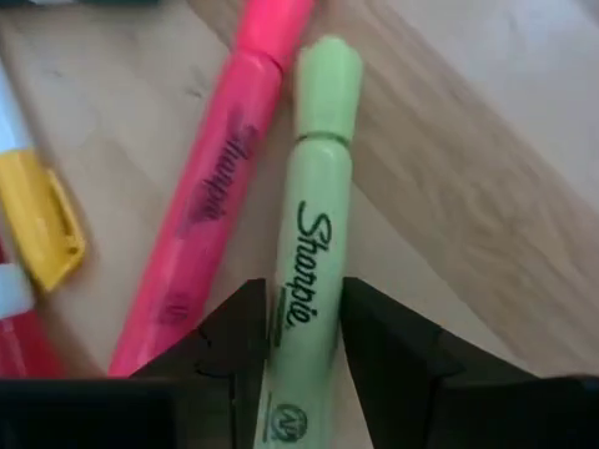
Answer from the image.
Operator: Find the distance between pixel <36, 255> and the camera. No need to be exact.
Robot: Approximately 99 millimetres.
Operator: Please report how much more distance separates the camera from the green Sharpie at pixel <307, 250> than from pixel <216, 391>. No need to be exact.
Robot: Approximately 48 millimetres.
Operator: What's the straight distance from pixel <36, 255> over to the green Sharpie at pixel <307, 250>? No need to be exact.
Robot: Approximately 70 millimetres.
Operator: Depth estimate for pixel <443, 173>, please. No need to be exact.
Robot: Approximately 120 millimetres.
